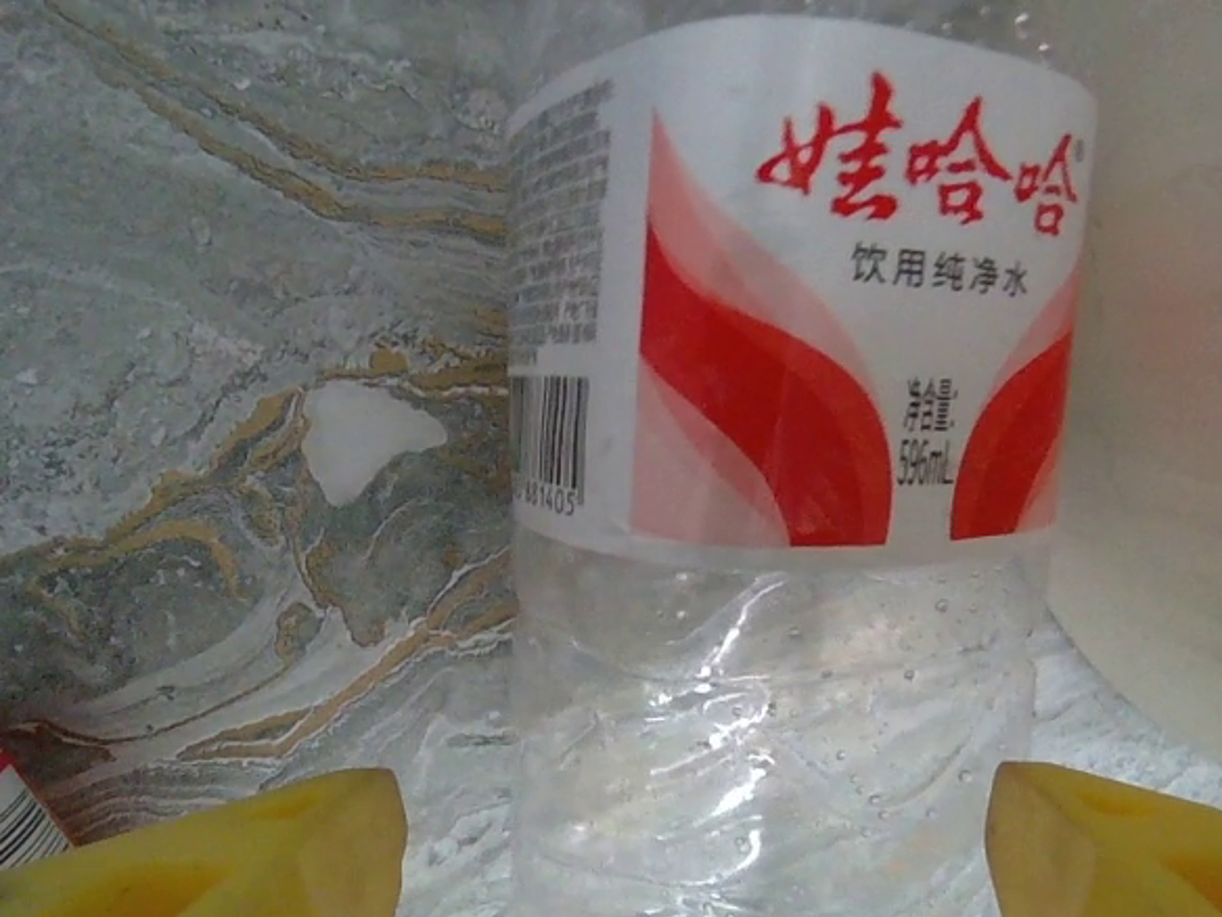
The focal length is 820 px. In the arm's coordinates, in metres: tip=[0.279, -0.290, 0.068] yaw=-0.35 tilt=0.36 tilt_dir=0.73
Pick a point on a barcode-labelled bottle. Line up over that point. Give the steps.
Barcode-labelled bottle: at (34, 842)
Where the gripper would land: (639, 666)
Offset right in the image ~ -0.099 m
Offset up in the image ~ -0.023 m
Image right, in the arm's axes = (cos(yaw), sin(yaw)) = (cos(-0.35), sin(-0.35)) = (0.939, -0.343)
Image up, in the arm's axes = (-sin(yaw), cos(yaw)) = (0.343, 0.939)
Move = offset right * image right + offset up * image up = -0.099 * (0.939, -0.343) + (-0.023) * (0.343, 0.939) = (-0.101, 0.012) m
Target = tip + move = (0.279, -0.290) + (-0.101, 0.012) = (0.178, -0.278) m
Distance to move = sqrt((-0.101)**2 + 0.012**2) = 0.102 m
Lined up to begin with (within 0.02 m)? 0.102 >= 0.02, so no
